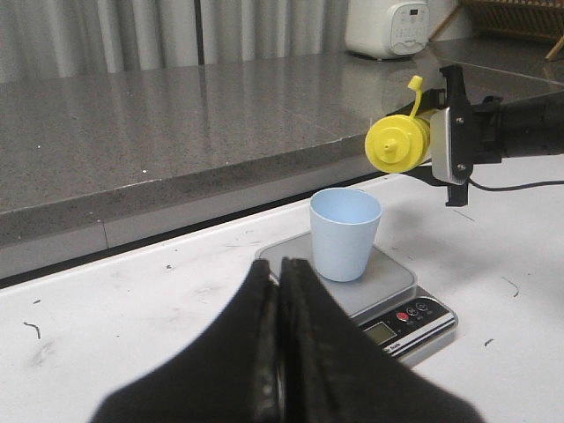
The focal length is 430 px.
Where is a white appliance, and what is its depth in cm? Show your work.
Pixel: (388, 26)
Endpoints: (345, 29), (429, 29)
Size in pixels = 429 - 345 = 84 px
Physical size ≈ 23.9 cm
Distance = focal length × physical size / size in pixels = 430 × 23.9 / 84 = 122.3 cm
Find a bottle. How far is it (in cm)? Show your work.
Pixel: (397, 144)
Endpoints: (390, 115), (428, 148)
Size in pixels = √((428 - 390)² + (148 - 115)²) = 50 px
Physical size ≈ 5.2 cm
Distance = focal length × physical size / size in pixels = 430 × 5.2 / 50 = 44.7 cm
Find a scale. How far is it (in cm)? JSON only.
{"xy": [400, 285], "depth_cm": 47.3}
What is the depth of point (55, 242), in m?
0.529
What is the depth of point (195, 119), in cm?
77.4
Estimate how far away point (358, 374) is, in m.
0.065
